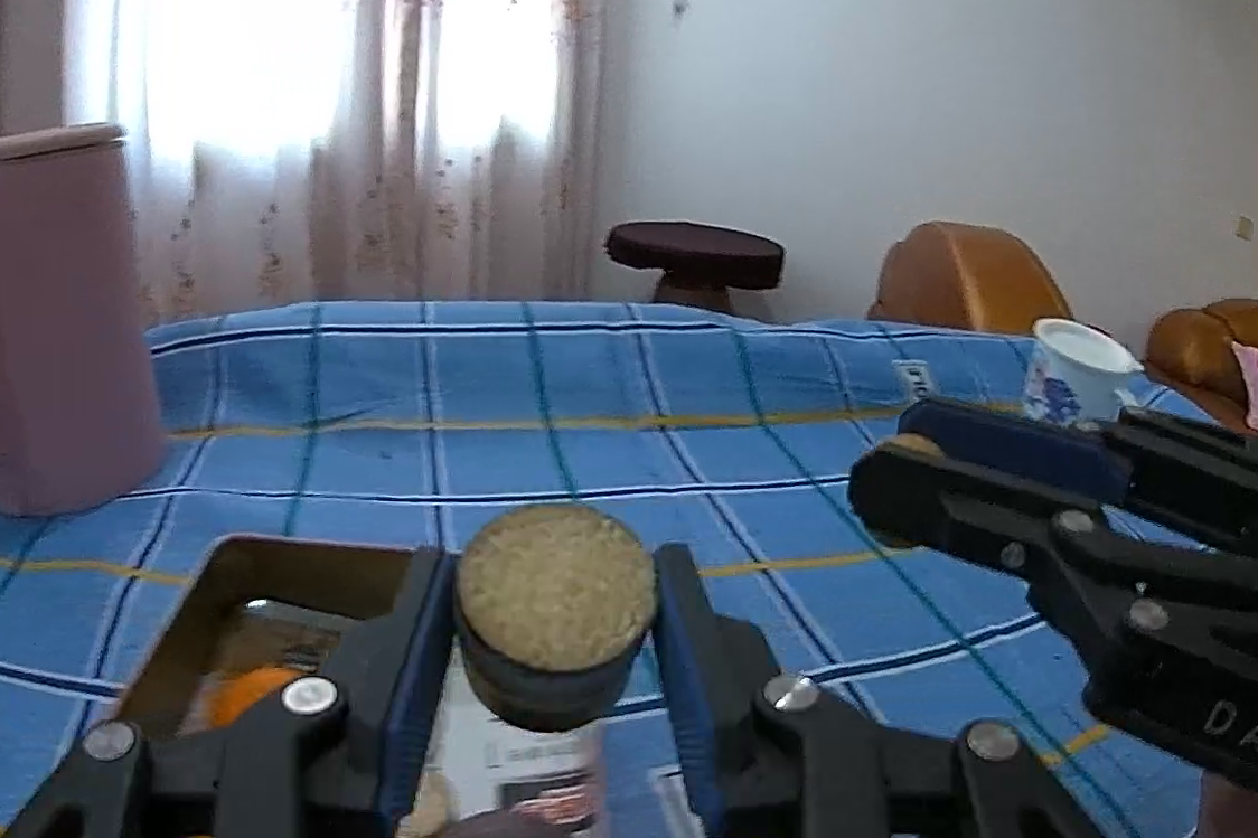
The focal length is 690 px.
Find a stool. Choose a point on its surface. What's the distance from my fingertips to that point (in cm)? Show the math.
Where the fingertips would meet: at (549, 571), depth ≈ 13.1 cm
Stool: at (695, 255), depth ≈ 209.9 cm
Ahead = object depth − fingertip depth = 209.9 − 13.1 = 196.8 cm
Right of the fingertips ≈ 45.8 cm
Down from the fingertips ≈ -46.8 cm
Distance = √(ahead² + right² + down²) = √(196.8² + 45.8² + (-46.8)²) = 207.4 cm
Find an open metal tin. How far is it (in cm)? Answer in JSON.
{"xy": [281, 580], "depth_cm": 26.3}
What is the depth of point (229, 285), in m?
1.177
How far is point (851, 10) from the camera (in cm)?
208.8
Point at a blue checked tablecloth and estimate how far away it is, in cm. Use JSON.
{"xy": [516, 412], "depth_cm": 46.1}
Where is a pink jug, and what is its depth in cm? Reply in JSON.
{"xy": [24, 322], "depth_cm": 28.6}
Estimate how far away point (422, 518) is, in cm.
35.4
